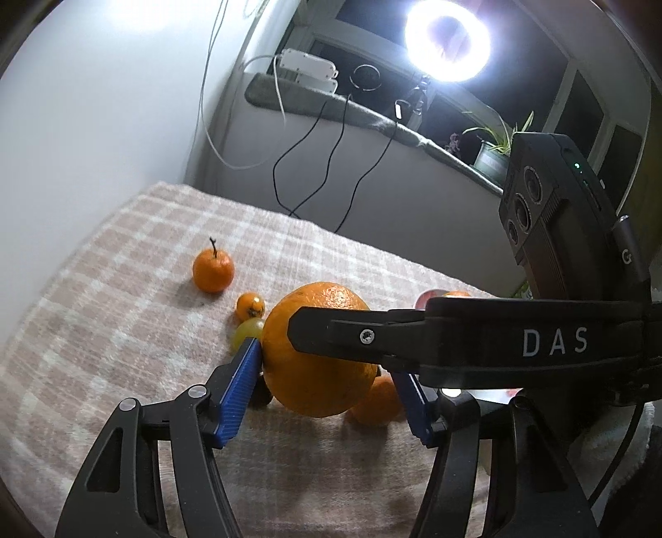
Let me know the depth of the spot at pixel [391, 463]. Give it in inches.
5.5
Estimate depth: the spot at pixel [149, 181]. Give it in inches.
12.0
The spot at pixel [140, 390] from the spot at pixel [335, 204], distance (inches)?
22.3
